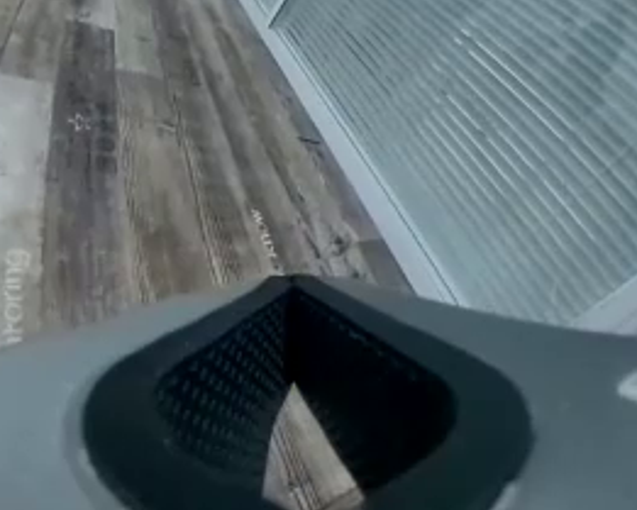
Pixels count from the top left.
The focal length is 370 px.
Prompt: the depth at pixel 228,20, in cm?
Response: 91.2 centimetres

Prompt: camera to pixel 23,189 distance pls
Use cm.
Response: 36.8 centimetres

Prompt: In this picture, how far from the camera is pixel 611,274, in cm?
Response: 53.6 centimetres

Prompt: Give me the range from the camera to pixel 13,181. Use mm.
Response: 361 millimetres

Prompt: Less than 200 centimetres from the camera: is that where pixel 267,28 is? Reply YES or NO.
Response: YES

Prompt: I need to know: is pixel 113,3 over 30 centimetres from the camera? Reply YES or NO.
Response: YES

